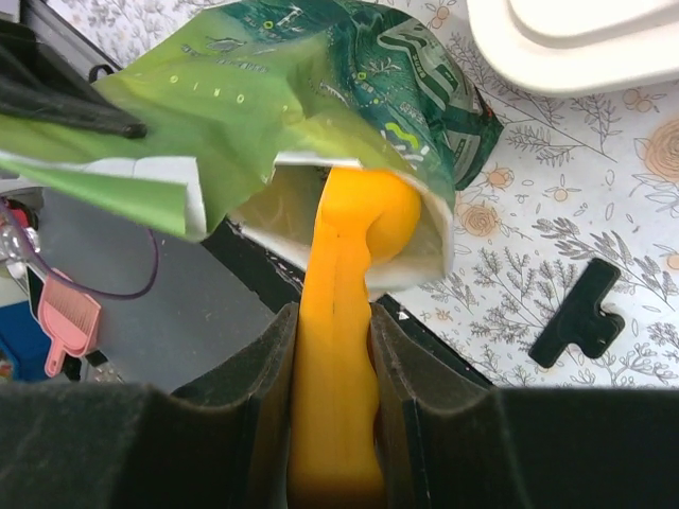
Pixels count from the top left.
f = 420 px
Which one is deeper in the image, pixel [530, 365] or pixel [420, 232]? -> Pixel [530, 365]
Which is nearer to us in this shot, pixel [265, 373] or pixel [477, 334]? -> Pixel [265, 373]
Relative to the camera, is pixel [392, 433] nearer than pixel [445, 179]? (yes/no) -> Yes
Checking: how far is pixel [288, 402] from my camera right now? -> 4.0 inches
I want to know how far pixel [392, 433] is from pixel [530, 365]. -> 13.1 inches
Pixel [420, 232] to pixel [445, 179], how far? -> 1.7 inches
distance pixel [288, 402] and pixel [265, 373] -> 0.8 inches
